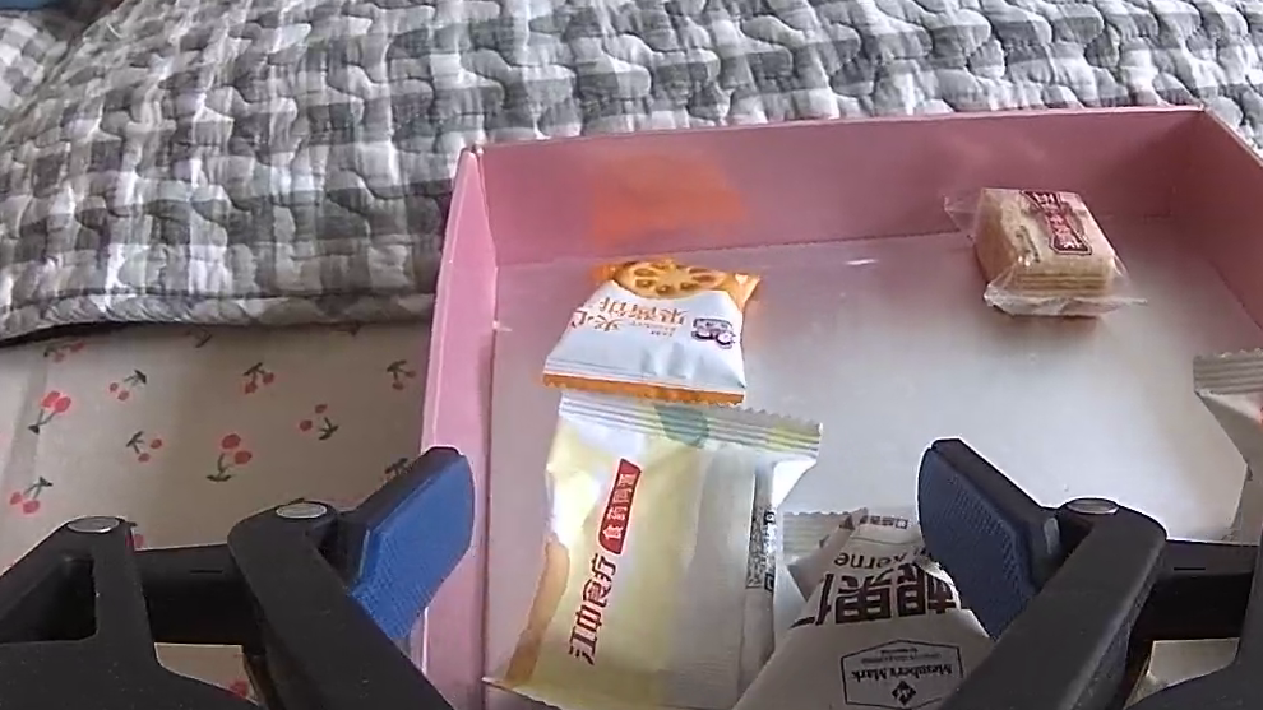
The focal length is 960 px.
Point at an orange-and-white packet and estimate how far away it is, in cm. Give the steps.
Location: (657, 328)
Edges: (572, 318), (742, 339)
Size in pixels = √((742 − 572)² + (339 − 318)²) = 171 px
True size ≈ 4.5 cm
Distance from the camera = focal length × true size / size in pixels = 960 × 4.5 / 171 = 25.3 cm
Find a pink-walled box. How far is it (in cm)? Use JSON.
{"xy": [870, 328], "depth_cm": 27.7}
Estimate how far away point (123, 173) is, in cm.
29.5
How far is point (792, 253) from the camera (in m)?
0.304
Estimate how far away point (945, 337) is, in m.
0.274
